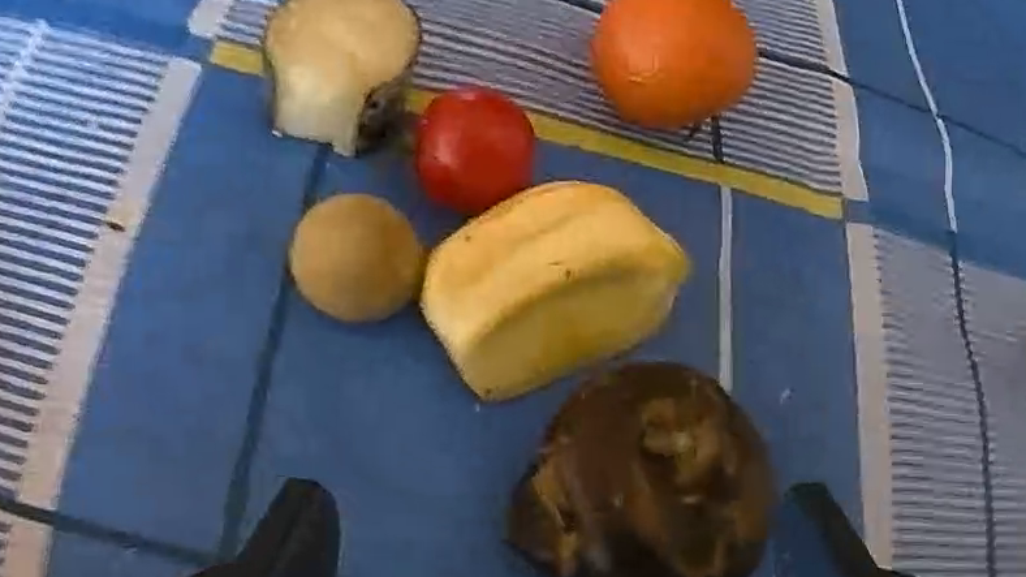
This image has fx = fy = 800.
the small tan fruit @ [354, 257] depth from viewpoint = 14.0 cm.
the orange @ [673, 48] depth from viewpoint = 16.9 cm.
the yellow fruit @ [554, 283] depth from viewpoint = 14.1 cm.
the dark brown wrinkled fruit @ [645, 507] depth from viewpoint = 12.8 cm.
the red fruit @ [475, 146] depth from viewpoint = 15.6 cm.
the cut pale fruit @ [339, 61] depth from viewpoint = 15.0 cm.
